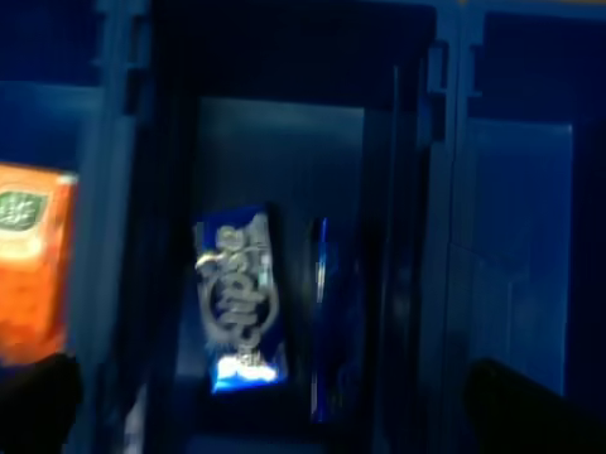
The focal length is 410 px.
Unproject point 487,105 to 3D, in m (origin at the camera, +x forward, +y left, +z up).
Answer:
(0.189, -0.082, 0.054)

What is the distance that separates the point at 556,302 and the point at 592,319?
0.02 meters

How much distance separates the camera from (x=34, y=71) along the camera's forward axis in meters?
0.18

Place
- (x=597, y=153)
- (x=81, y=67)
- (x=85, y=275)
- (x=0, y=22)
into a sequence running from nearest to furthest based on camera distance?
(x=85, y=275), (x=0, y=22), (x=81, y=67), (x=597, y=153)

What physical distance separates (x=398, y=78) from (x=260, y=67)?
5.4 cm

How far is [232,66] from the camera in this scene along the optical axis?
16.5cm

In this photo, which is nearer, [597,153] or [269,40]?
[269,40]

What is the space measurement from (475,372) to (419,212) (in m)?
0.05

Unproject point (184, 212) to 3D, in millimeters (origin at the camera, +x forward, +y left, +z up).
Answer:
(184, 53, 7)

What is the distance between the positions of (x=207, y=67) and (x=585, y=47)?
0.13 meters

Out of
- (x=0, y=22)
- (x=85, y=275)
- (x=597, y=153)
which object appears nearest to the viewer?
(x=85, y=275)

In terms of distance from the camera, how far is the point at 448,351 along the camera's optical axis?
118 mm

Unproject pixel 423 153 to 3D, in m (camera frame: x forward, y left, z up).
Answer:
(0.130, -0.037, 0.023)

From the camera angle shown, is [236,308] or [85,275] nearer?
[85,275]

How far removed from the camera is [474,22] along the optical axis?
0.13 m

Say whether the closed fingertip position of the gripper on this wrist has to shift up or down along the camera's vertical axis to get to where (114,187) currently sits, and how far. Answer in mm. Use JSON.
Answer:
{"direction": "up", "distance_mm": 43}

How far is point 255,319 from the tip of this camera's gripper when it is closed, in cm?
7.2

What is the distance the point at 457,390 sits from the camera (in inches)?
4.65

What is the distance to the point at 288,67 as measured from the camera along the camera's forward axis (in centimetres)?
16.5

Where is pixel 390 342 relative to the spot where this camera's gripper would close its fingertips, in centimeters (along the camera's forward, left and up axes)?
(4.5, -3.6, -0.8)

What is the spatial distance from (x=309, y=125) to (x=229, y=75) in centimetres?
4.6

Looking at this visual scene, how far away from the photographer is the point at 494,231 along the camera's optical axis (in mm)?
205

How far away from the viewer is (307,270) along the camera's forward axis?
192 mm

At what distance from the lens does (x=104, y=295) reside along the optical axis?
112 millimetres

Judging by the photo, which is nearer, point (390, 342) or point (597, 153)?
point (390, 342)

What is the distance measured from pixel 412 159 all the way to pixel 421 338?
57 millimetres

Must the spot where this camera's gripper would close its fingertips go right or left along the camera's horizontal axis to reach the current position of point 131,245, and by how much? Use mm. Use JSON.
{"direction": "left", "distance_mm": 45}
